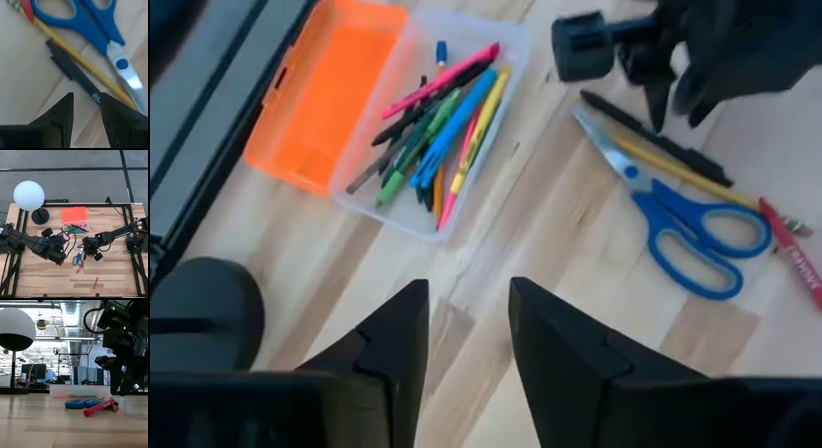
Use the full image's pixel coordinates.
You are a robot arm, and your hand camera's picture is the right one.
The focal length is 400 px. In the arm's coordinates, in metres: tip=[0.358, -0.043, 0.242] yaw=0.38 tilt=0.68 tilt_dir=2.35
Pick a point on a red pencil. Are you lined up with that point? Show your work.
Red pencil: pixel (793, 249)
Spot straight below the gripper: (537, 327)
Error right in the picture ≈ 0.184 m
Error up in the picture ≈ 0.051 m
Picture right, in the arm's axes = (cos(yaw), sin(yaw)) = (cos(0.38), sin(0.38)) = (0.929, 0.371)
Picture up, in the arm's axes = (-sin(yaw), cos(yaw)) = (-0.371, 0.929)
Move = error right × picture right + error up × picture up = 0.184 × (0.929, 0.371) + 0.051 × (-0.371, 0.929) = (0.152, 0.116) m
New position = tip + move = (0.358, -0.043) + (0.152, 0.116) = (0.510, 0.073) m
Distance to move = √(0.152² + 0.116²) = 0.191 m
Lined up (within 0.02 m)? 0.191 ≥ 0.02, so no
